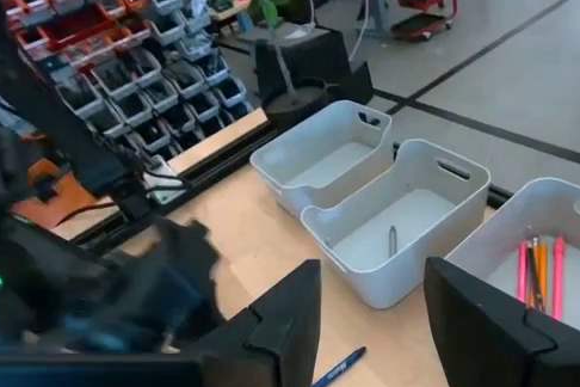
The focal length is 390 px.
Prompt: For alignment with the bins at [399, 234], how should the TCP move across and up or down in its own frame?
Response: 73 mm to the right / 154 mm down

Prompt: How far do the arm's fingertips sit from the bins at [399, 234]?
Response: About 401 mm

